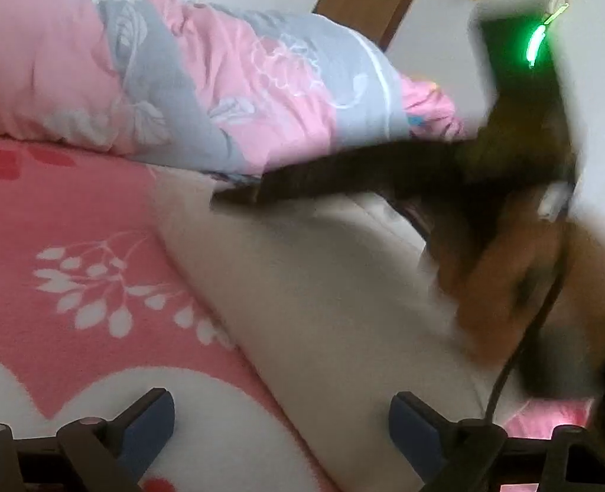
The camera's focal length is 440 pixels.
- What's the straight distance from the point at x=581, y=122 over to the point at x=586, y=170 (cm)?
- 19.0 cm.
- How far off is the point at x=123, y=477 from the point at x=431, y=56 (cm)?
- 224.2 cm.
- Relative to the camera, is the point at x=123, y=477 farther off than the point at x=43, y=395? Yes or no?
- No.
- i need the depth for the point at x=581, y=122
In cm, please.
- 138.7 cm.
